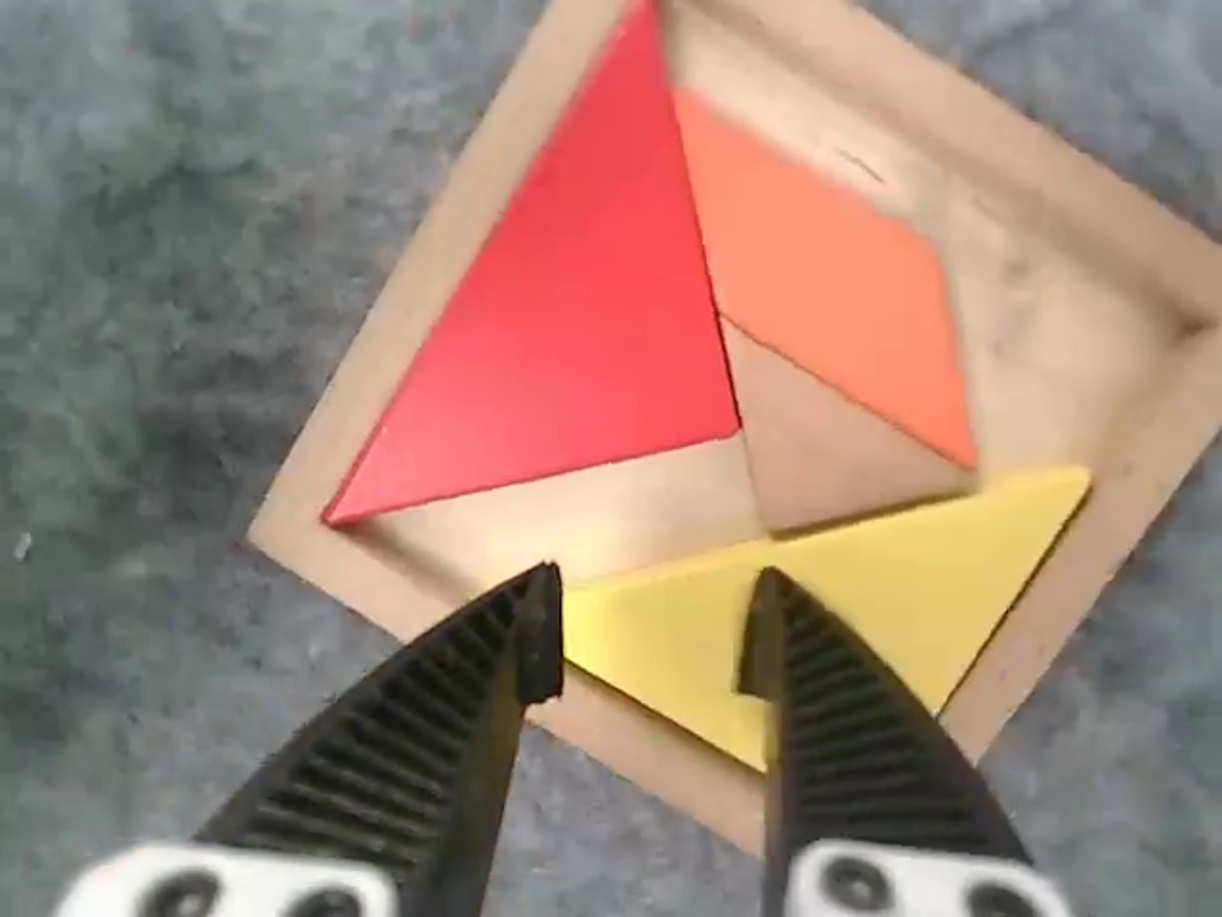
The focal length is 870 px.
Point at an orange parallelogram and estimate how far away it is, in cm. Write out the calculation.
Position in the image: (821, 287)
Edges: (777, 352), (870, 205)
Apparent span = sqrt((870 - 777)^2 + (352 - 205)^2) = 174 px
True span: about 2.7 cm
Distance = focal length * true span / apparent span = 870 * 2.7 / 174 = 13.5 cm
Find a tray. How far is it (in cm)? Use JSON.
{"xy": [455, 268], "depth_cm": 14.2}
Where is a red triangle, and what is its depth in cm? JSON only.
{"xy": [575, 325], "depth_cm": 14.1}
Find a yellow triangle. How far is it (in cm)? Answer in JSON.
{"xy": [860, 583], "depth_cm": 14.1}
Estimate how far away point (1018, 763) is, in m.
0.153
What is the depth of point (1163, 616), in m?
0.149
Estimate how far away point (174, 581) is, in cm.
15.7
